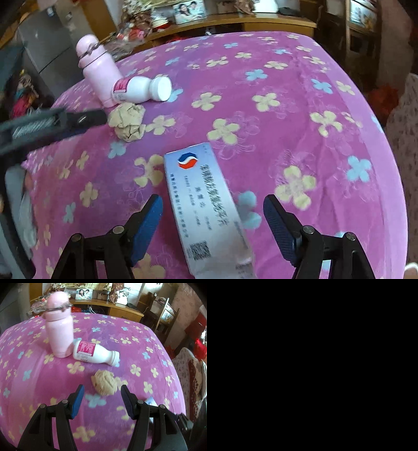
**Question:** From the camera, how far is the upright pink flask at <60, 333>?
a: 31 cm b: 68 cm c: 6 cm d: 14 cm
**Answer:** d

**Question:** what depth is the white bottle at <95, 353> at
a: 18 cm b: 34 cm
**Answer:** a

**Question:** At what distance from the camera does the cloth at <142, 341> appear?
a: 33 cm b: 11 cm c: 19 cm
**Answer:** a

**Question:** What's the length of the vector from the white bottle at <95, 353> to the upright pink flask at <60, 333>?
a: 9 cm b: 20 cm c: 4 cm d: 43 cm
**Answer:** a

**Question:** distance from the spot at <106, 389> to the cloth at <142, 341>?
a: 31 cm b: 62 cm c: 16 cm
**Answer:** a

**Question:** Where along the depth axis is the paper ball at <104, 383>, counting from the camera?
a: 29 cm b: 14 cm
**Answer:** b

